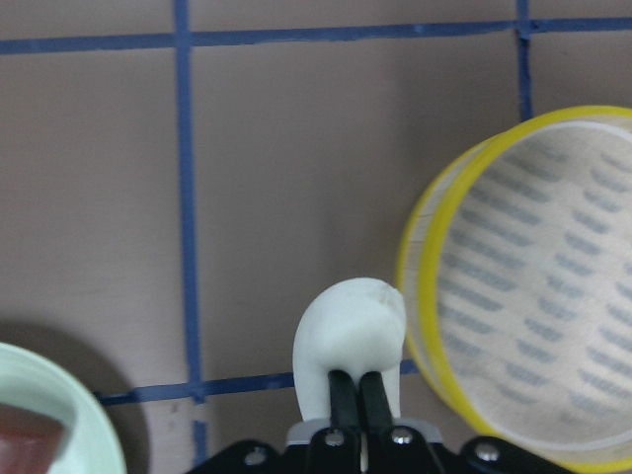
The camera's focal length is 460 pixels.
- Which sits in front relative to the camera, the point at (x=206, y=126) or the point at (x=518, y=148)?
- Should be the point at (x=518, y=148).
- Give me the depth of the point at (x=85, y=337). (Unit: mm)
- Roughly 311 millimeters from the viewpoint.
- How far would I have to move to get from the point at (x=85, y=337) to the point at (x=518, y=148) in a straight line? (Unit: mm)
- approx 306 millimeters
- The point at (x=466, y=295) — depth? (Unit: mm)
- That's 289 millimeters.
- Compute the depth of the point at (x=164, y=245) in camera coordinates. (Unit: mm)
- Roughly 316 millimeters.
